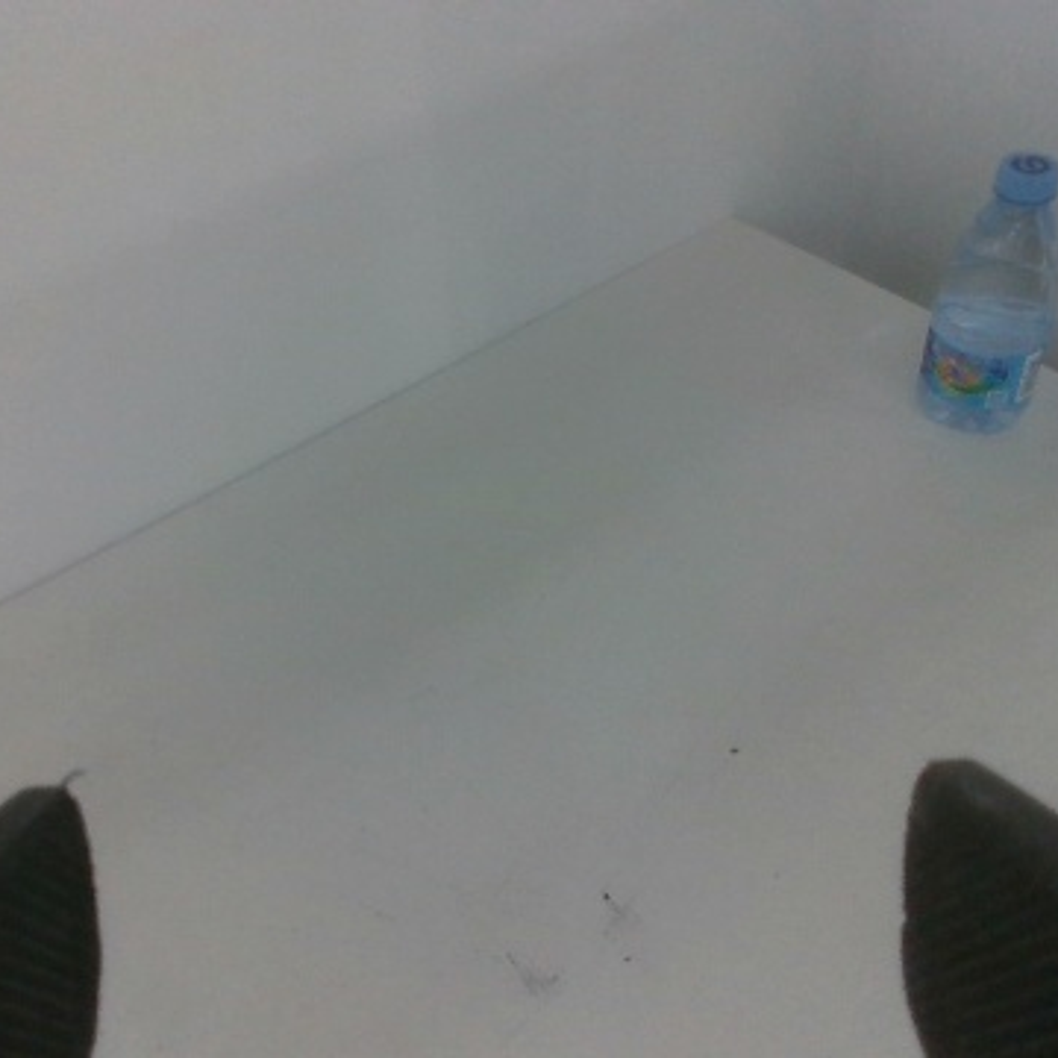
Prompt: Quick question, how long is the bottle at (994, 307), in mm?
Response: 157 millimeters

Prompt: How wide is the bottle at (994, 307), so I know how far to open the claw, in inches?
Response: 2.3 inches

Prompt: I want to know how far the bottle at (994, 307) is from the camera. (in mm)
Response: 728 millimeters

